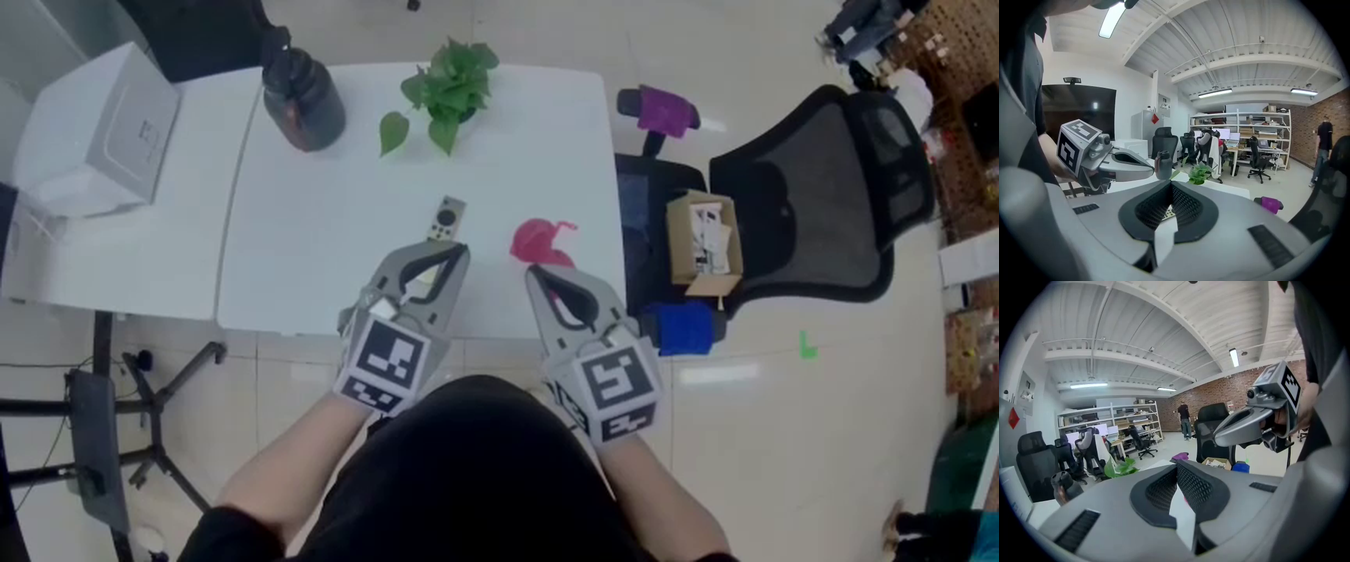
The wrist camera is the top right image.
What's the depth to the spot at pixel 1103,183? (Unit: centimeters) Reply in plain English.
The distance between the lens and the spot at pixel 1103,183 is 13.1 centimeters.
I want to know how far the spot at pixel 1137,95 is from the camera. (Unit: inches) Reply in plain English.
The z-distance from the camera to the spot at pixel 1137,95 is 71.2 inches.
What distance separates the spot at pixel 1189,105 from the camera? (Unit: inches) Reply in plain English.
Seen from the camera, the spot at pixel 1189,105 lies at a depth of 140.0 inches.
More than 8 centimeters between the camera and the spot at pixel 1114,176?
Yes.
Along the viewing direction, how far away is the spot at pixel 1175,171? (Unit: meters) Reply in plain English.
Seen from the camera, the spot at pixel 1175,171 lies at a depth of 0.470 meters.
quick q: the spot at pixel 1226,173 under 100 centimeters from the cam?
No.
